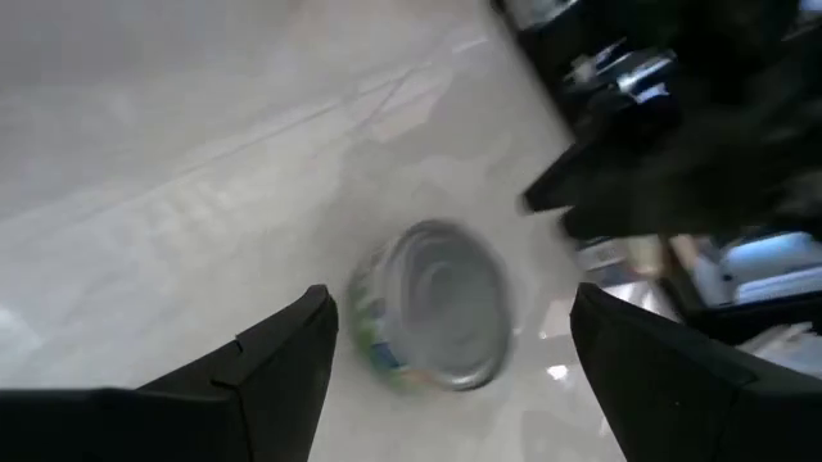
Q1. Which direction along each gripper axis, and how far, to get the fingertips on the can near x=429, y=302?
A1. 0.4 centimetres left; 4.0 centimetres down; 7.4 centimetres forward

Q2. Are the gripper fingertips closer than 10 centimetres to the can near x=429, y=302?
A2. Yes

